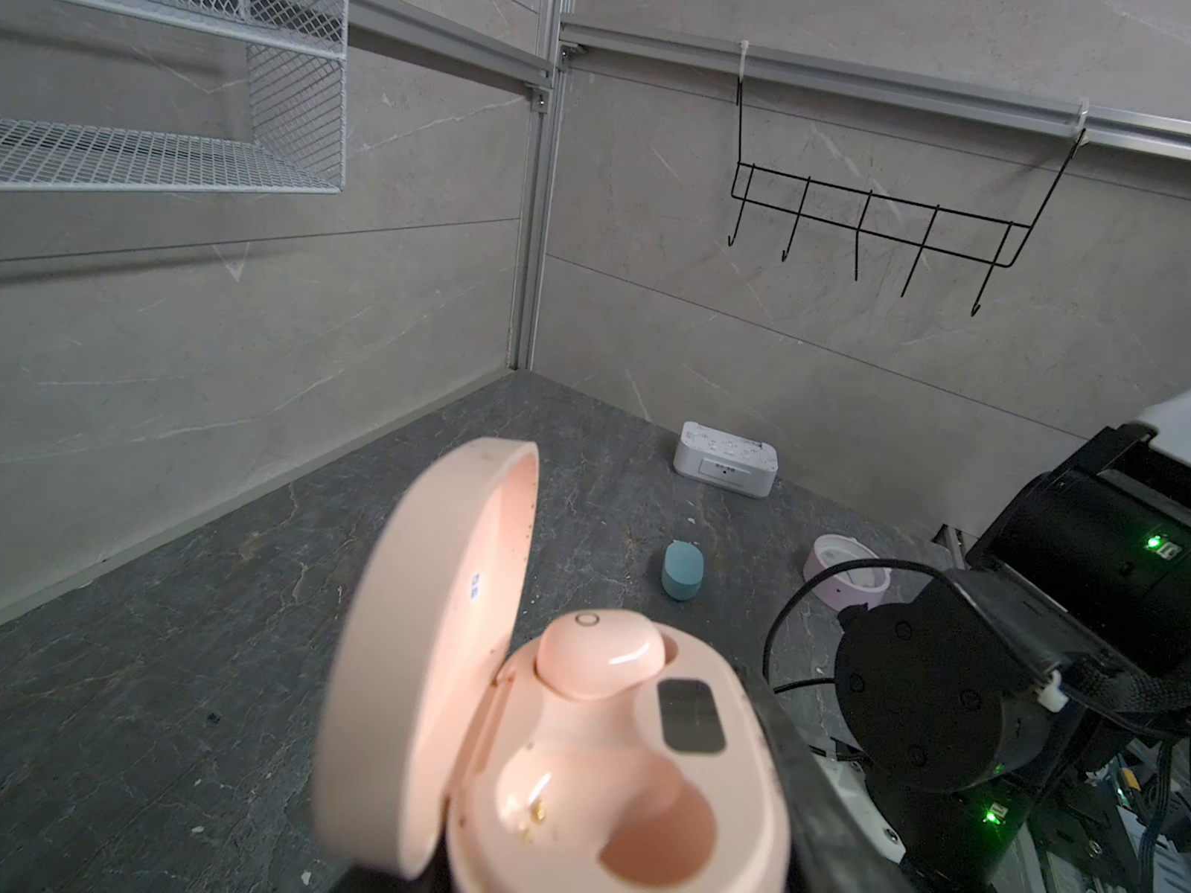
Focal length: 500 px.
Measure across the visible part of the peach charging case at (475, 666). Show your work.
Actual size: about 5.6 cm
Opposite edges: (333, 666), (728, 666)
Apparent size = 728 - 333 = 395 px
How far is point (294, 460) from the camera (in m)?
0.565
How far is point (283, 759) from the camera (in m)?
0.317
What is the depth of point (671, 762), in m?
0.061
